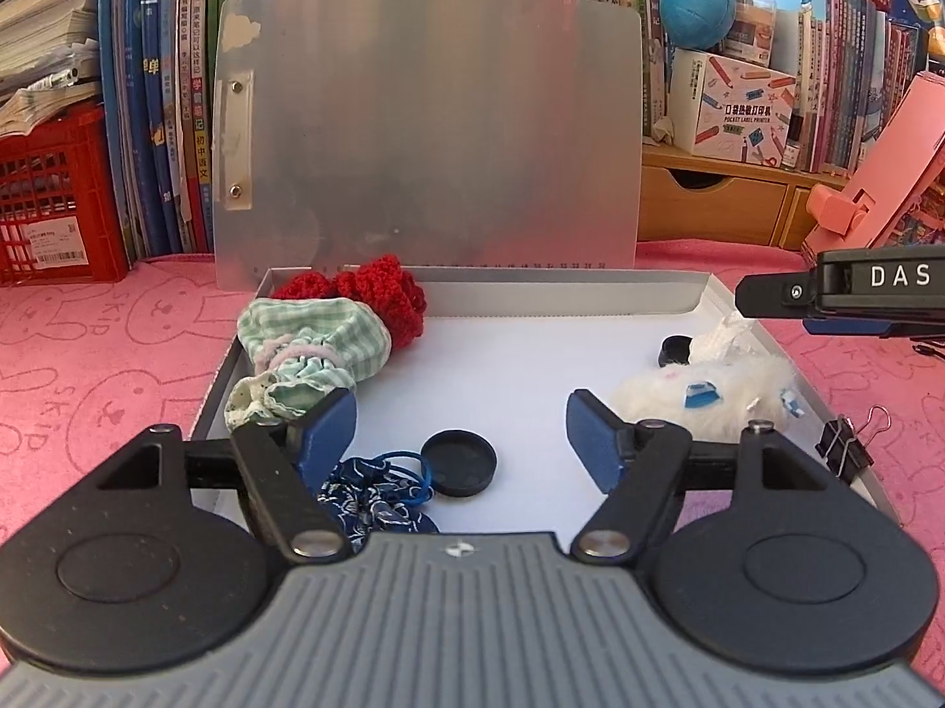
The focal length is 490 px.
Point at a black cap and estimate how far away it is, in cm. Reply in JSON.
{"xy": [459, 464], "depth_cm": 20.3}
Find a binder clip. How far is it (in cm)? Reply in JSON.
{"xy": [847, 449], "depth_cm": 17.1}
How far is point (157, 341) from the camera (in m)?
0.263
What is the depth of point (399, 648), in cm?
4.1
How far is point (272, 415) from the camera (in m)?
0.161
